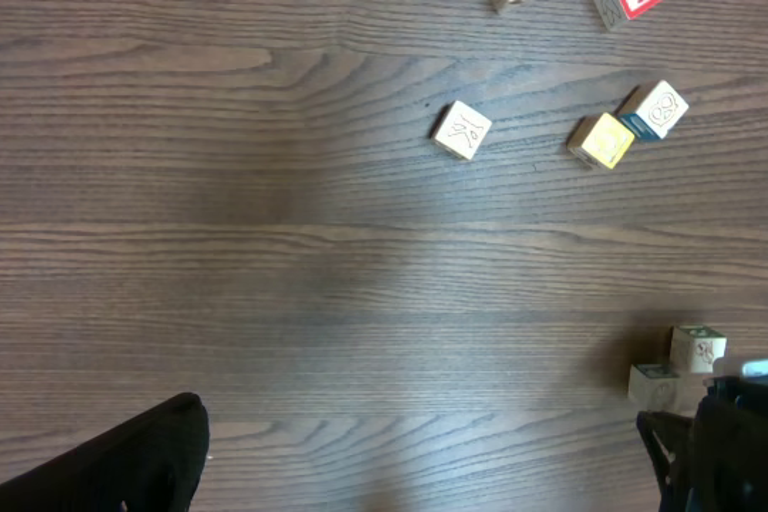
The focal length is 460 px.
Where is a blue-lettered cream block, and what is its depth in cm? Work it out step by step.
Position in the image: (654, 108)
Edge pixels: (634, 92), (670, 128)
Apparent size = √((670 − 634)² + (128 − 92)²) = 51 px
Real size ≈ 3.8 cm
Distance from the camera = focal length × real size ÷ apparent size = 460 × 3.8 ÷ 51 = 34.3 cm
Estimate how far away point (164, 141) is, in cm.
32.0
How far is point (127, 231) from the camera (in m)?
0.329
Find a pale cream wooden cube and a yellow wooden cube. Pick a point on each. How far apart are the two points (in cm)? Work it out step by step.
Pale cream wooden cube: at (461, 132), depth ≈ 31.5 cm
Yellow wooden cube: at (600, 141), depth ≈ 32.7 cm
Difference across the image ≈ 9.9 cm
Depth difference = 32.7 − 31.5 = 1.2 cm
Total distance = √(difference across the image² + depth difference²) = √(9.9² + 1.2²) = 10.0 cm
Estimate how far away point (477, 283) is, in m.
0.370
